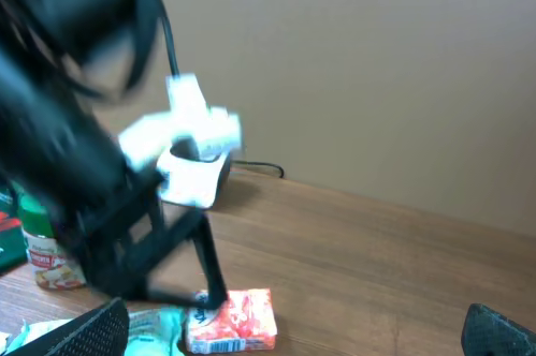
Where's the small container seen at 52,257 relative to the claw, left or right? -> left
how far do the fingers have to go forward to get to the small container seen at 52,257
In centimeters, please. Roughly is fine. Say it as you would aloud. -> eighteen centimetres
